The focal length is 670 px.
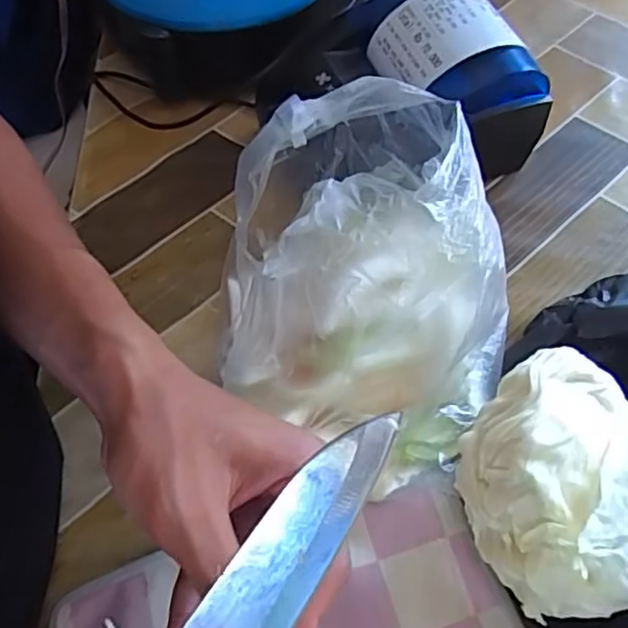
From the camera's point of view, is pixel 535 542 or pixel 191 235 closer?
pixel 535 542

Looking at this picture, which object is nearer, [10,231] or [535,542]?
[535,542]

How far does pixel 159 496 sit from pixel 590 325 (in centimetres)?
24.3

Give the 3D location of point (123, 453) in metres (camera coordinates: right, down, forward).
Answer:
(-0.067, 0.049, 0.241)

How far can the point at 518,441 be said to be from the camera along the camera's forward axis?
0.277 m

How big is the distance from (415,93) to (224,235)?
7.00 inches

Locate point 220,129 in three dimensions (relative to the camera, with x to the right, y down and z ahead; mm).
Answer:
(-65, -130, 463)

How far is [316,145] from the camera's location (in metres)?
0.349

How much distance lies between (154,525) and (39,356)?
117 millimetres

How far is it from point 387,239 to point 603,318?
0.483 feet

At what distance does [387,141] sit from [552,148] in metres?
0.186

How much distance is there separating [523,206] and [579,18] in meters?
0.194

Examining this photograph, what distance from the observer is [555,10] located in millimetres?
518

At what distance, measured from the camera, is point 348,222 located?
0.967ft

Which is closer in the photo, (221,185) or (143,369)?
(143,369)

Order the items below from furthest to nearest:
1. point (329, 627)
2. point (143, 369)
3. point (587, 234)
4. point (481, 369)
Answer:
point (587, 234) > point (481, 369) > point (329, 627) > point (143, 369)

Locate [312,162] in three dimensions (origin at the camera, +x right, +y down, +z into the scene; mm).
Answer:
(0, -82, 353)

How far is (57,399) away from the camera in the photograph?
1.239ft

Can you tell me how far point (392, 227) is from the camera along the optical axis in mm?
279

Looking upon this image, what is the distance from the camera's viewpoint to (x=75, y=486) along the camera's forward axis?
1.175ft

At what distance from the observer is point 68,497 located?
1.168 ft

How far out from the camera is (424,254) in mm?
276

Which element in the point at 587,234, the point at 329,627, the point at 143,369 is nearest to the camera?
the point at 143,369
